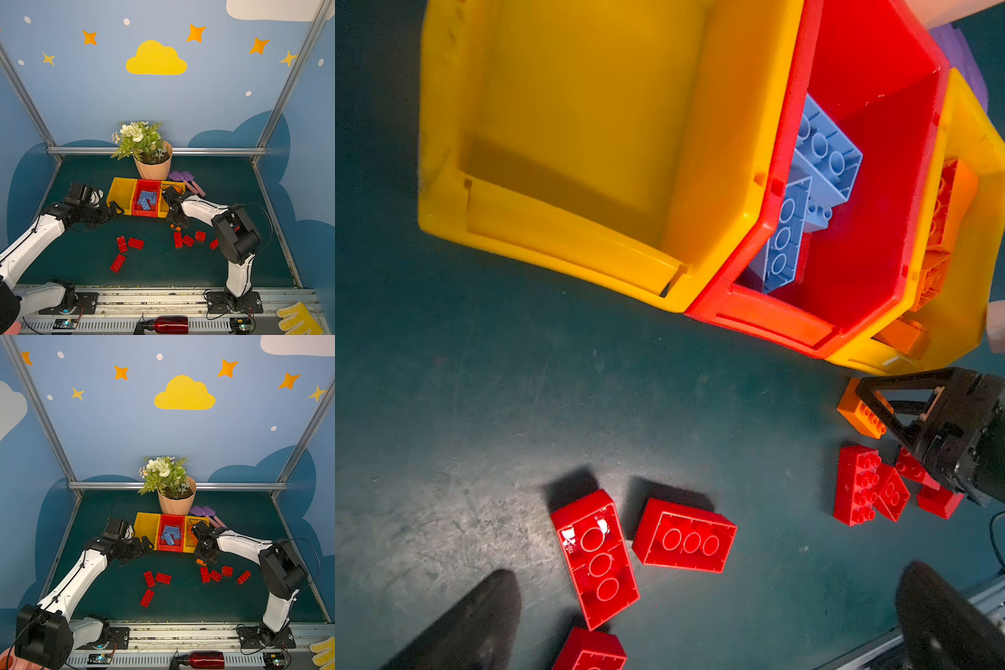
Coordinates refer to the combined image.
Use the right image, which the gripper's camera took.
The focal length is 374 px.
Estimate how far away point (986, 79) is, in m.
0.40
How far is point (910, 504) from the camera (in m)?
0.43
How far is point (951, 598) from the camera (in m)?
0.08
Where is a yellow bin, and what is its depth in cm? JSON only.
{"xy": [1001, 174], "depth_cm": 29.3}
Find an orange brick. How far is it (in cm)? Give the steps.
Location: (852, 416)
Endpoints: (845, 389), (872, 438)
Size in the image = sqrt((872 - 845)^2 + (438 - 389)^2) = 56 px
Real size ≈ 5.3 cm
Depth = focal length * real size / size in the image = 374 * 5.3 / 56 = 35.4 cm
